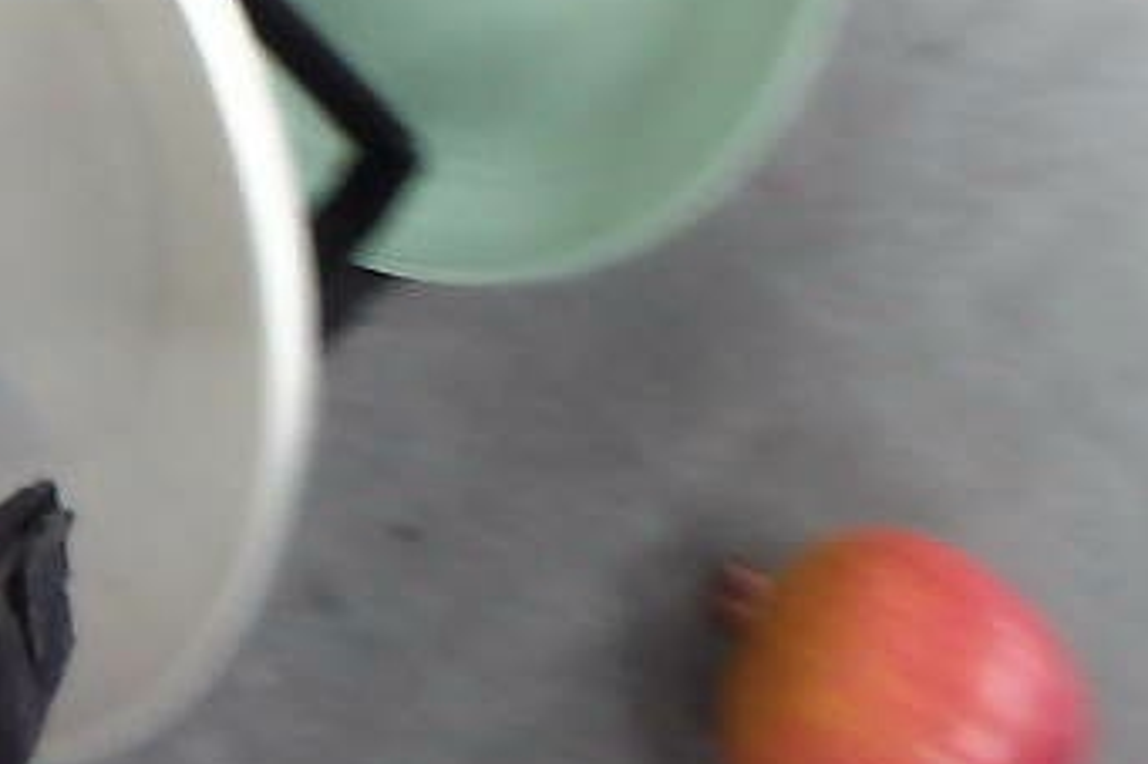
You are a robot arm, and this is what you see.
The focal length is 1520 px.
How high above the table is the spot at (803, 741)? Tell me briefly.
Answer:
Relative to the table, the height of the spot at (803, 741) is 5.4cm.
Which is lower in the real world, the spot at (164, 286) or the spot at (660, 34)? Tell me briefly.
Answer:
The one that's lower is the spot at (660, 34).
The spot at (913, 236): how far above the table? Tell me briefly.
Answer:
Relative to the table, the height of the spot at (913, 236) is 0.0cm.
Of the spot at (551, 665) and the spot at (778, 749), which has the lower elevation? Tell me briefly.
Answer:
The one that's lower is the spot at (551, 665).
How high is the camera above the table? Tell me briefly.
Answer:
The camera is 35.8cm above the table.
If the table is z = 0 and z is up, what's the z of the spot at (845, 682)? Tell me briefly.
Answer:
The spot at (845, 682) is 6.3cm above the table.
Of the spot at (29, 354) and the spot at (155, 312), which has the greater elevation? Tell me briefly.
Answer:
The one that's higher is the spot at (155, 312).
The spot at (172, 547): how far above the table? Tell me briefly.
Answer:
Relative to the table, the height of the spot at (172, 547) is 10.2cm.
